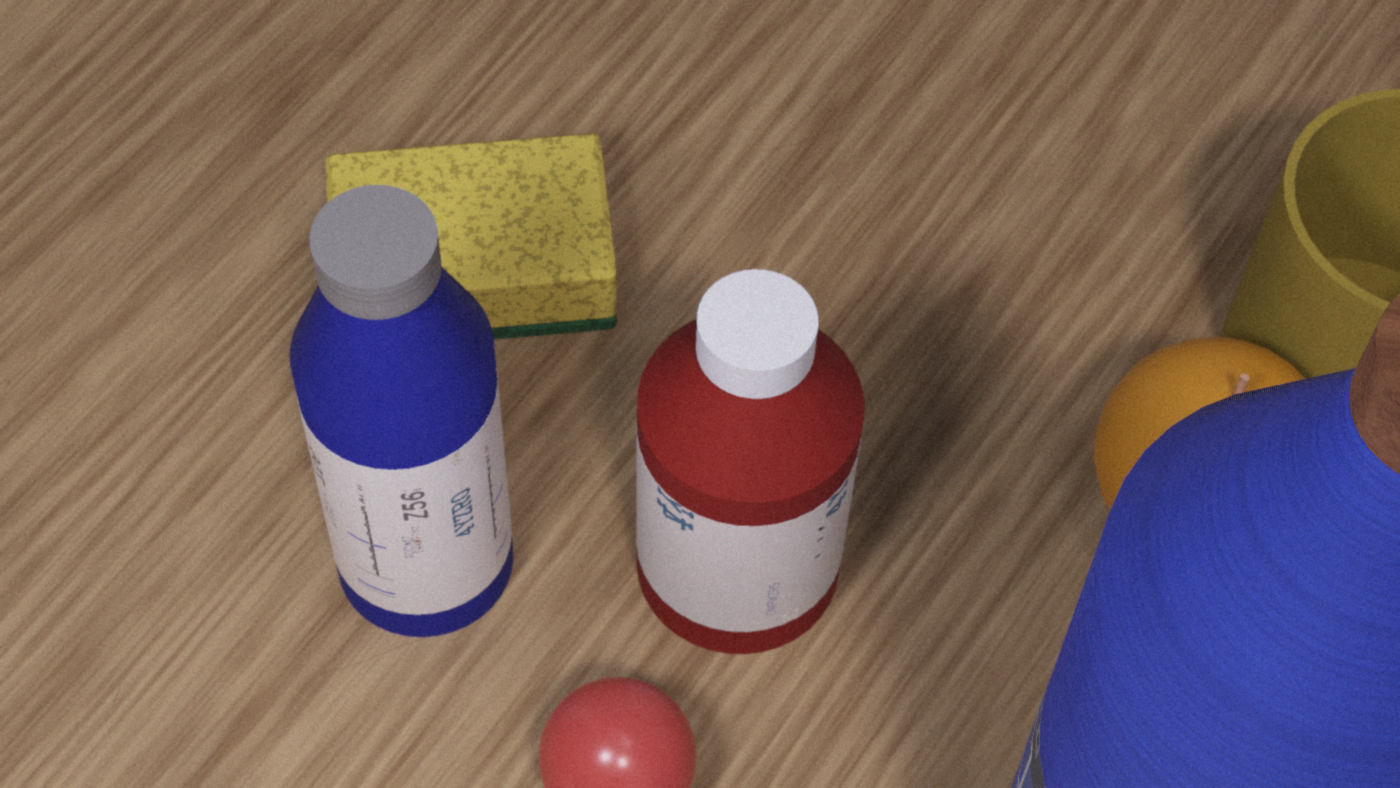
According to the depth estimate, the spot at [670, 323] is 0.734m from the camera.
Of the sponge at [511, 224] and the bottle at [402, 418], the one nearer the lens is the bottle.
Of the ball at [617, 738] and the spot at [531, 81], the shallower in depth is the ball at [617, 738].
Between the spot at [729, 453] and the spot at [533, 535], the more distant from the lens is the spot at [533, 535].
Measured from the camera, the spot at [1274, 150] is 0.776m away.
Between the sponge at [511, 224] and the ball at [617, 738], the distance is 0.177m.
